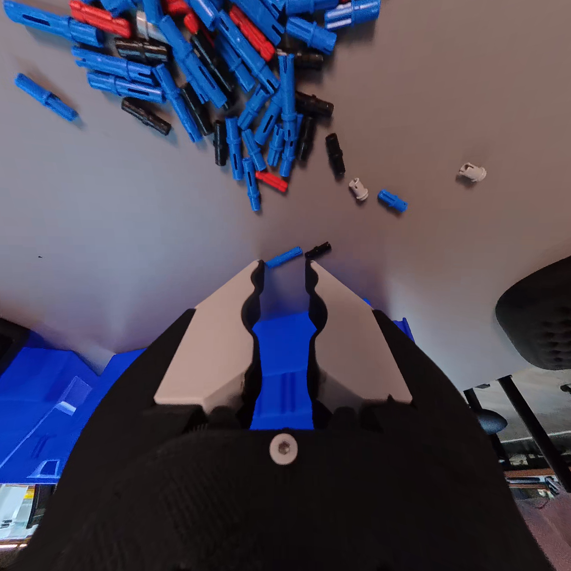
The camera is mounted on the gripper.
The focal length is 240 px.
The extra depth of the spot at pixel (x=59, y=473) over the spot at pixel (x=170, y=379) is 4.2 in.
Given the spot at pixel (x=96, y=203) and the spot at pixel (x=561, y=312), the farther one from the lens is the spot at pixel (x=561, y=312).
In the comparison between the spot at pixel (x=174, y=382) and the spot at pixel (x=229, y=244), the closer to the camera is the spot at pixel (x=174, y=382).
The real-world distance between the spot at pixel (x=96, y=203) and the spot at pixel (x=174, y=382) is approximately 4.3 in.
